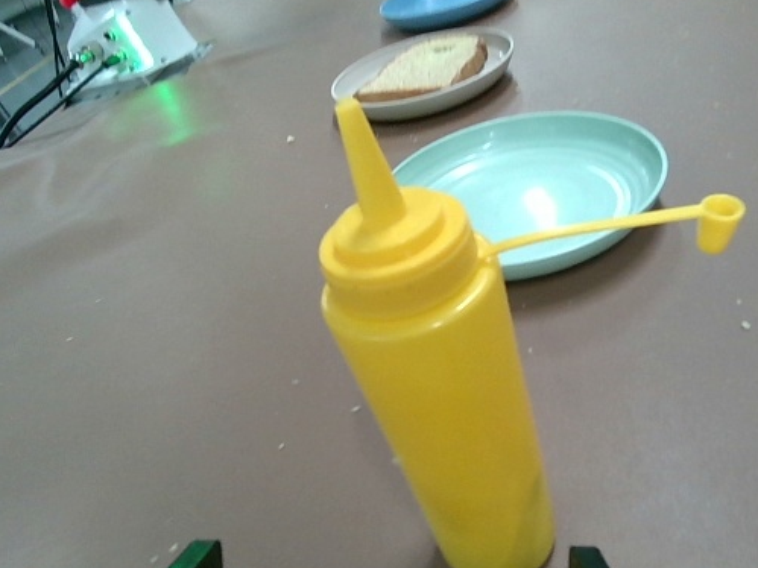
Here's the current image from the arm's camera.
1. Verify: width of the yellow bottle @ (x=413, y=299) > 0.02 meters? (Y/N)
Y
